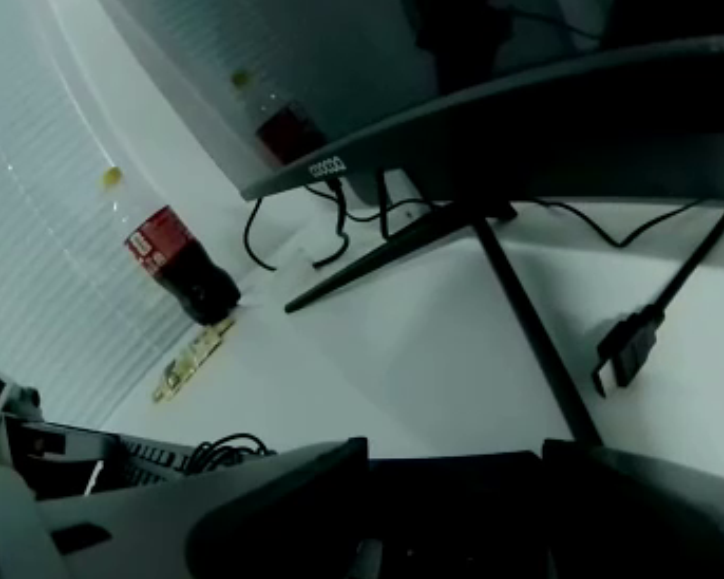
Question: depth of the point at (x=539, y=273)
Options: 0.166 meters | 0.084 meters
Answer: 0.166 meters

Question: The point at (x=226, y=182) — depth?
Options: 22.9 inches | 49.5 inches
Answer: 22.9 inches

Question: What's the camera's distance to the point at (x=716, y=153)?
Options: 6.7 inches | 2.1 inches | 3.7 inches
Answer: 3.7 inches

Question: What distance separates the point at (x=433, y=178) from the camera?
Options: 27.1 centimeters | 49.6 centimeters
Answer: 27.1 centimeters

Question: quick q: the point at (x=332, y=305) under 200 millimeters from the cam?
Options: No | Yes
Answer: No

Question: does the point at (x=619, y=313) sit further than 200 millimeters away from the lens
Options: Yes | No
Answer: No

